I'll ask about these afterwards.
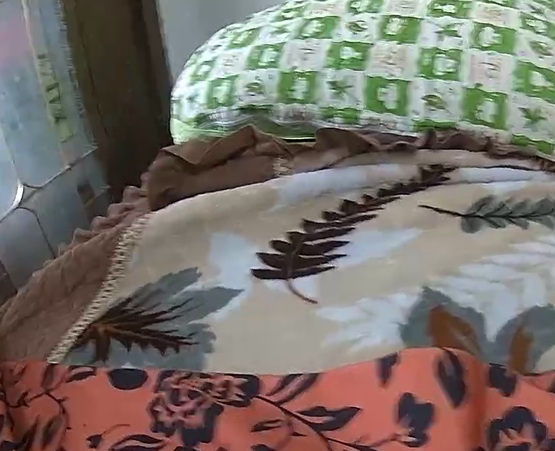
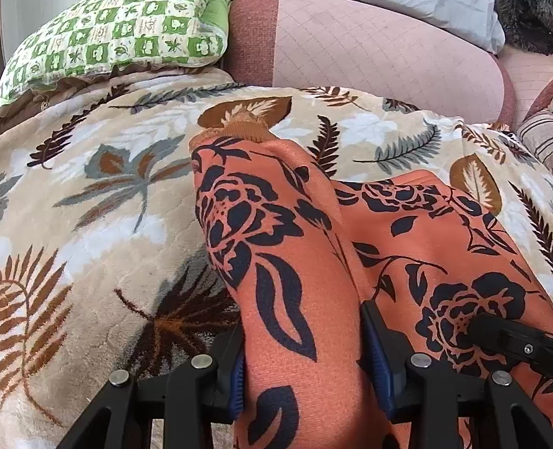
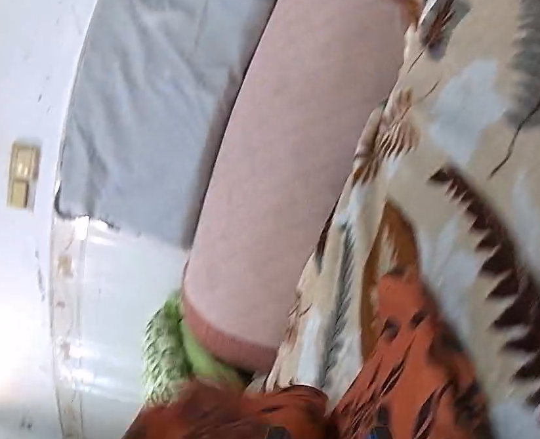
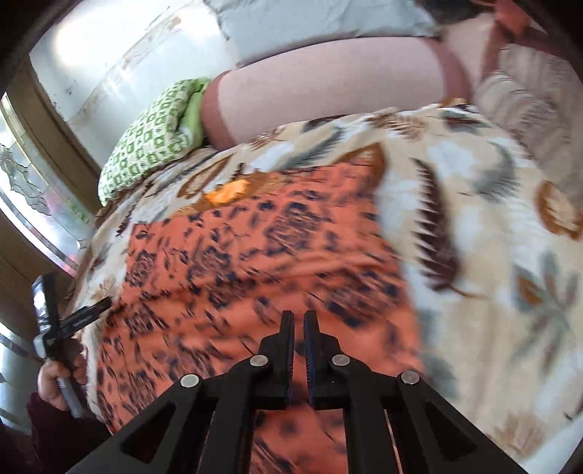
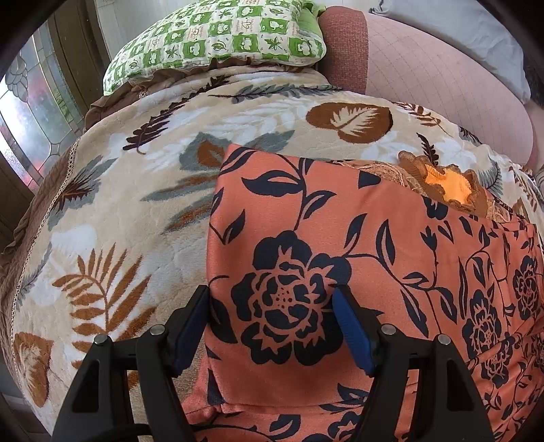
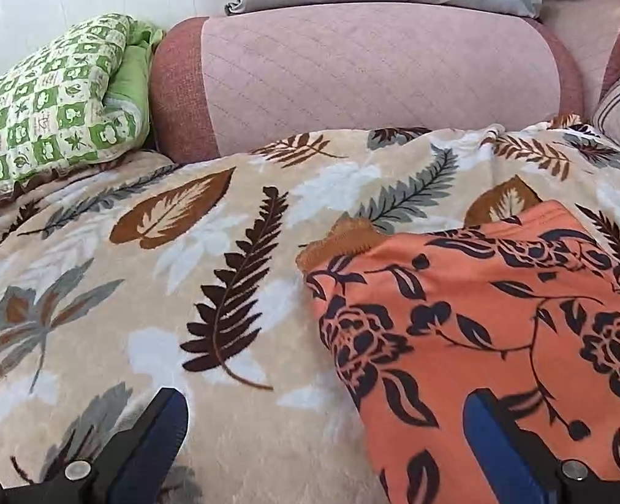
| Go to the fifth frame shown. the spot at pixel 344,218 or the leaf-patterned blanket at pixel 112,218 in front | The spot at pixel 344,218 |
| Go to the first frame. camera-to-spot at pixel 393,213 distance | 37.3 centimeters |
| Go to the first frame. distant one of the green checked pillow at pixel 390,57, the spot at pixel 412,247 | The green checked pillow at pixel 390,57 |
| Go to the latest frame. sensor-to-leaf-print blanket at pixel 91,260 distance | 34.2 centimeters |
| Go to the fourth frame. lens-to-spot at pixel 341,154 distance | 37.4 centimeters |
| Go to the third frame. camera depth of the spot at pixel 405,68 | 47.8 centimeters |
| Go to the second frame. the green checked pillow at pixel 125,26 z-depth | 33.7 centimeters |
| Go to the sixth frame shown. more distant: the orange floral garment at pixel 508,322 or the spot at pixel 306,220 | The spot at pixel 306,220 |
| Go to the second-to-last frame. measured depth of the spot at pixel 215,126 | 22.9 centimeters |
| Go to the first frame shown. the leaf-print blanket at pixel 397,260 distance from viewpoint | 33.0 centimeters |
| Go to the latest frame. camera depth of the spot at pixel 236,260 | 32.1 centimeters |
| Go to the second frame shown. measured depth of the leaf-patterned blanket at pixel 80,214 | 22.9 centimeters |
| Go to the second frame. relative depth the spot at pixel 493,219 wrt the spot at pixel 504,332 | 6.5 centimeters |
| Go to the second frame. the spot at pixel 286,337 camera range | 8.2 centimeters |
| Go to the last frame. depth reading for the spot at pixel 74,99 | 40.4 centimeters |
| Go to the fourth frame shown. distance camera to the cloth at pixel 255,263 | 28.2 centimeters |
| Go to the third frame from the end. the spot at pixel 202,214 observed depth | 37.8 centimeters |
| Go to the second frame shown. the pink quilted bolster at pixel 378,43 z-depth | 47.5 centimeters |
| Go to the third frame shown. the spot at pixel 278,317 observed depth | 69.5 centimeters |
